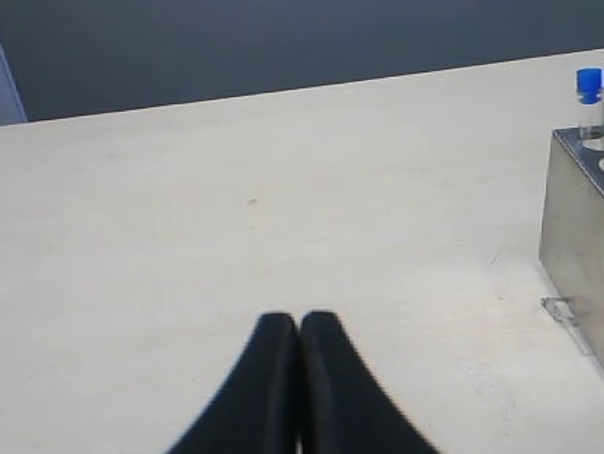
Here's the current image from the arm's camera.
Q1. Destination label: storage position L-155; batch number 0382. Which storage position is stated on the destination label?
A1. L-155

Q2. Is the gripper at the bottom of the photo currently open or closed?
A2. Closed

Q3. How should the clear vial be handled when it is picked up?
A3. Gently, keeping it upright

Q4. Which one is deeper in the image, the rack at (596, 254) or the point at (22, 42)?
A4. point at (22, 42)

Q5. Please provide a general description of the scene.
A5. A pale, mostly empty surface fills most of the view, with a dark area beyond its far edge. At the right edge, a clear vial with a blue cap stands on a metallic, box-like holder that is only partly visible. Two dark gripper fingers extend into the view from the bottom, with their tips together.

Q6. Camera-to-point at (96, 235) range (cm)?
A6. 52.9

